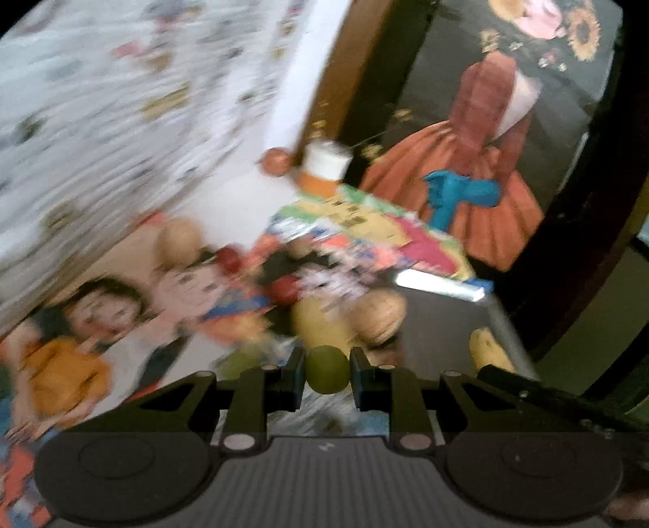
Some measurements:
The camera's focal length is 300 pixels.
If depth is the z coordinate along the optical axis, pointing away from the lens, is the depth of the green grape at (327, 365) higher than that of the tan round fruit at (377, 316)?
no
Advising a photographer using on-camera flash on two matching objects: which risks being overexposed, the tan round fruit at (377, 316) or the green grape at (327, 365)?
the green grape
